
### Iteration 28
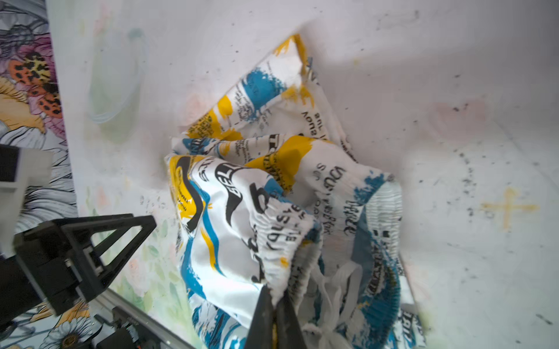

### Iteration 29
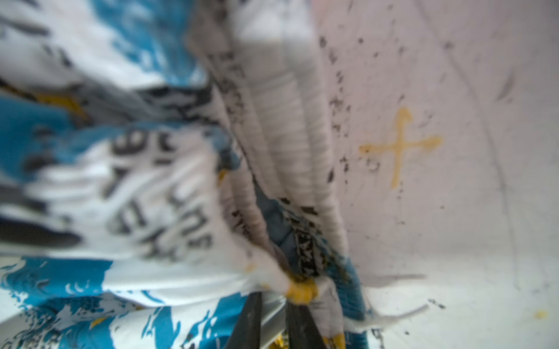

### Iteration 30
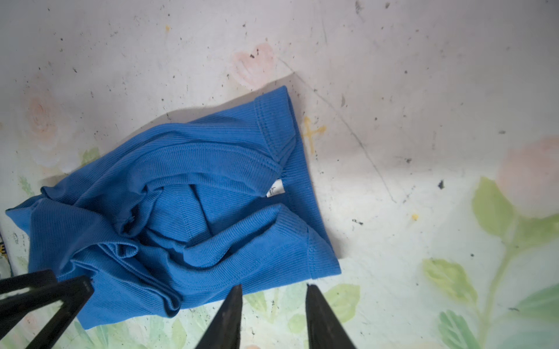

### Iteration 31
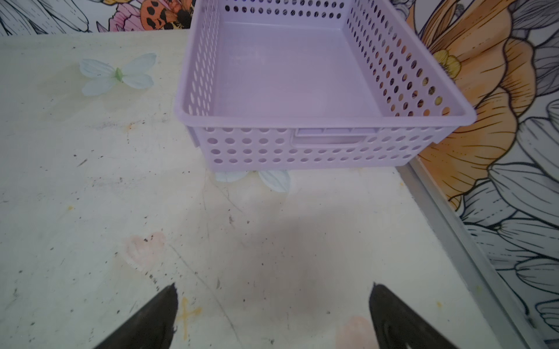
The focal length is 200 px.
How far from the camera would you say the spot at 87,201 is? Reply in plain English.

The photo places the spot at 87,201 at a depth of 0.191 meters.

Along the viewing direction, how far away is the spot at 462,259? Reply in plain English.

The distance from the camera to the spot at 462,259 comes out to 0.204 meters.

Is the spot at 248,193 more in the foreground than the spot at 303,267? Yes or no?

No

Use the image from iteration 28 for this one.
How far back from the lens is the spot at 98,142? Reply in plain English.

From where the picture was taken, the spot at 98,142 is about 0.443 meters away.

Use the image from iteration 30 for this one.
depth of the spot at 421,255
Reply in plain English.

Looking through the camera, the spot at 421,255 is about 0.146 meters away.

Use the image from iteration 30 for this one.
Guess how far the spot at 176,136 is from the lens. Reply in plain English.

From the look of it, the spot at 176,136 is 0.164 meters from the camera.

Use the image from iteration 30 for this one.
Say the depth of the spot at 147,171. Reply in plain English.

From where the picture was taken, the spot at 147,171 is about 0.177 meters away.

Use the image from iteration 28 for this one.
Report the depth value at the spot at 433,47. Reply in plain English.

Looking through the camera, the spot at 433,47 is about 0.144 meters away.

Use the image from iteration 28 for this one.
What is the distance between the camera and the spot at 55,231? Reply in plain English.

The spot at 55,231 is at a depth of 0.179 meters.

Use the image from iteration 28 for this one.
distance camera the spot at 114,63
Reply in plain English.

The spot at 114,63 has a depth from the camera of 0.366 meters.

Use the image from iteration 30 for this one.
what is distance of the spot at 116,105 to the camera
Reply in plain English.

Seen from the camera, the spot at 116,105 lies at a depth of 0.201 meters.

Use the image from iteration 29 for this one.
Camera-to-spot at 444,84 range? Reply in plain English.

The photo places the spot at 444,84 at a depth of 0.061 meters.

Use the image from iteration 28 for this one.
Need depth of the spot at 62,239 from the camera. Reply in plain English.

The spot at 62,239 lies at roughly 0.178 meters from the camera.

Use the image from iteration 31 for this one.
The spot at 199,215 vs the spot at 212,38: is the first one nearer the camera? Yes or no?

Yes

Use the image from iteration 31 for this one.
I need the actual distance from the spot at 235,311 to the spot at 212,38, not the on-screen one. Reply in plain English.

Taking depth into account, the spot at 235,311 and the spot at 212,38 are 0.307 meters apart.

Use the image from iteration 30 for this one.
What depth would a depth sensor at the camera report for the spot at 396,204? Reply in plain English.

In camera coordinates, the spot at 396,204 has a depth of 0.144 meters.

